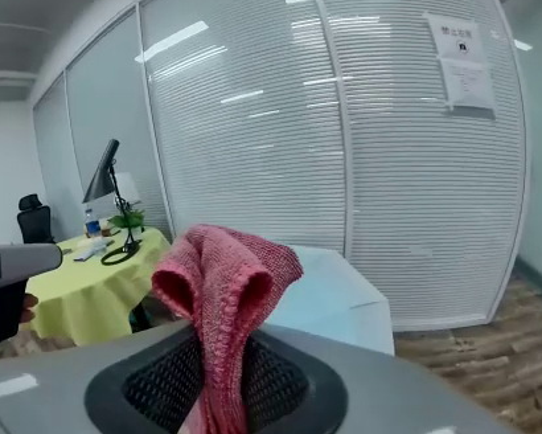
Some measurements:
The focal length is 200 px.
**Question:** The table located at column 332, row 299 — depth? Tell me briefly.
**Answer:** 0.705 metres.

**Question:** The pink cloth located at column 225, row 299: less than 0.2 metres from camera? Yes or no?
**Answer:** yes

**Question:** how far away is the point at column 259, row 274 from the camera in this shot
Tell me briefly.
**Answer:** Around 0.084 metres.

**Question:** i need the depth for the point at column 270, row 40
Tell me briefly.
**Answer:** Estimated at 0.825 metres.

